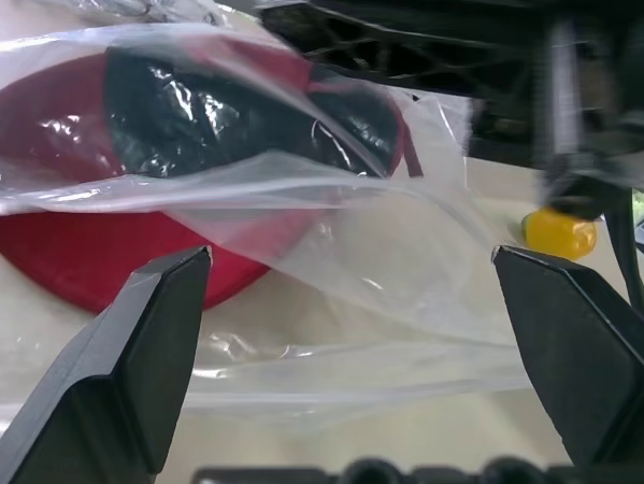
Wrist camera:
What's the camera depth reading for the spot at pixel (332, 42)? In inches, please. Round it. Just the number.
4
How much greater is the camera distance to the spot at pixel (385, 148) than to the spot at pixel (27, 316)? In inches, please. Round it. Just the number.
2
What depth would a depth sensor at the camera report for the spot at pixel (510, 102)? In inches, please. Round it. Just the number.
4
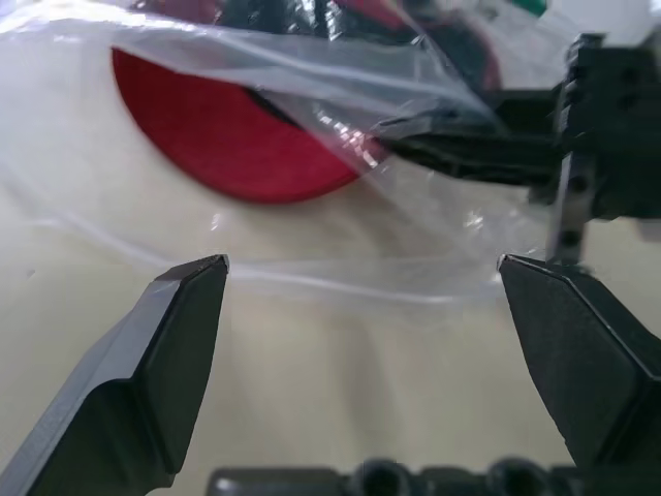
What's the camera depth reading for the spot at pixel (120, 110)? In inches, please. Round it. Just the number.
7
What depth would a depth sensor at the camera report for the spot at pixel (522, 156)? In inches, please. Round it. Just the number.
6
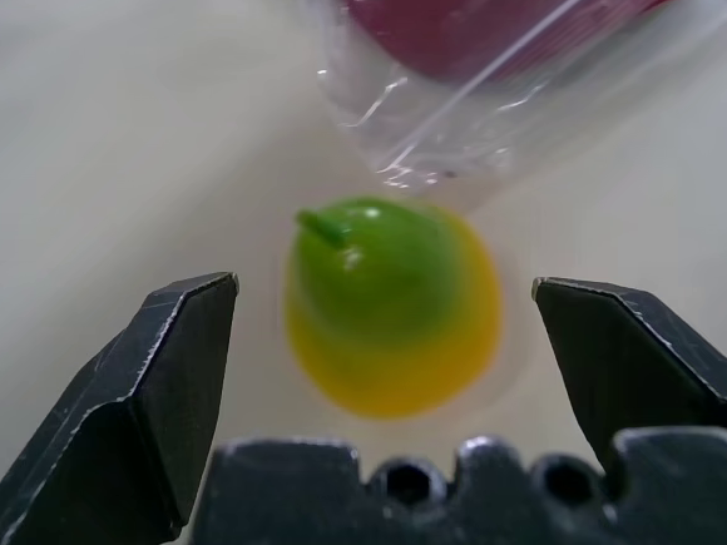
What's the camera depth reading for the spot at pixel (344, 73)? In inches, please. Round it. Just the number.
8
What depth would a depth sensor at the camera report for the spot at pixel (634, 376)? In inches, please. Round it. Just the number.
3
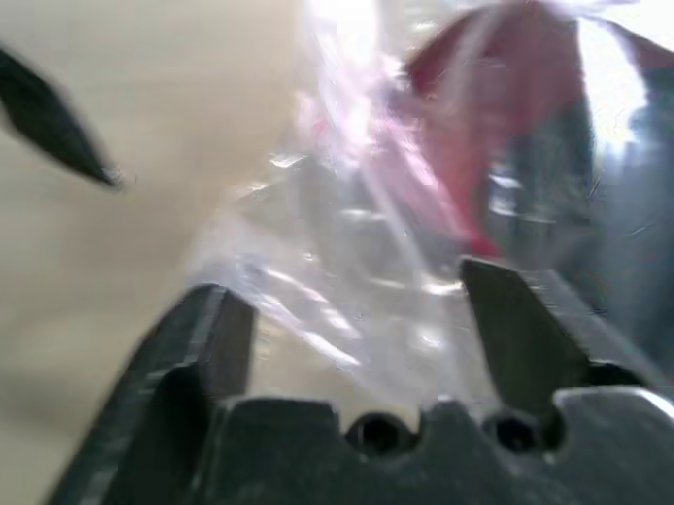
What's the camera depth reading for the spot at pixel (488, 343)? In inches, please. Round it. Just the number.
4
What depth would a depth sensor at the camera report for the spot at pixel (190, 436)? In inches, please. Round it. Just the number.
3
